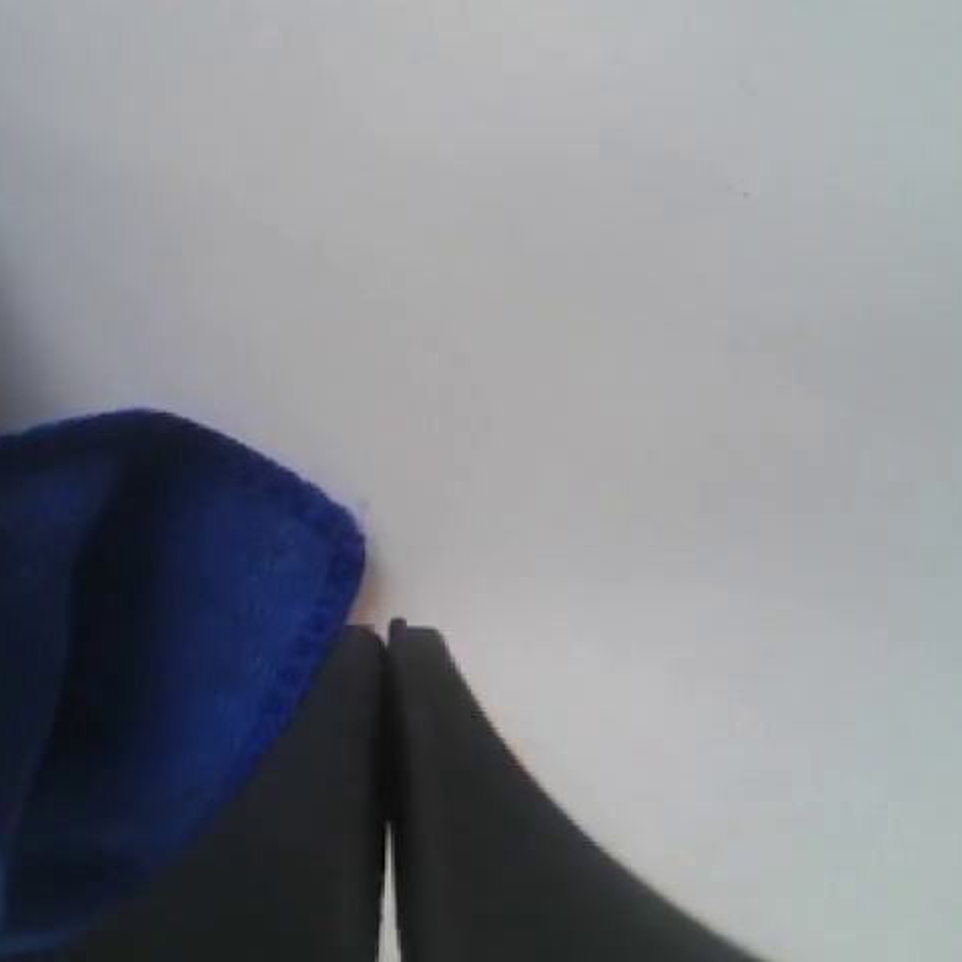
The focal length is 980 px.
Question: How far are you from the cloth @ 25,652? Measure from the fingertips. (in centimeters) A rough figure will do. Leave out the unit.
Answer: 7

